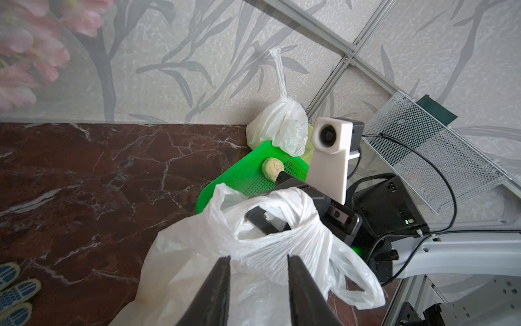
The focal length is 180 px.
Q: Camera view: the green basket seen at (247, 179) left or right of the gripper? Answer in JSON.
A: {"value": "left"}
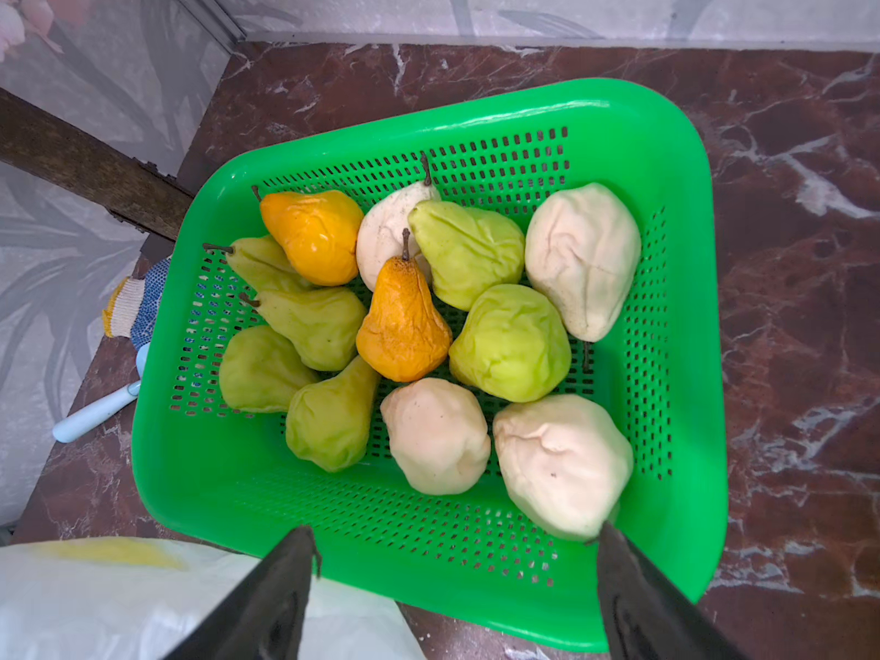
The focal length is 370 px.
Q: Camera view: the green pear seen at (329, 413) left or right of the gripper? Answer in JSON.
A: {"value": "left"}
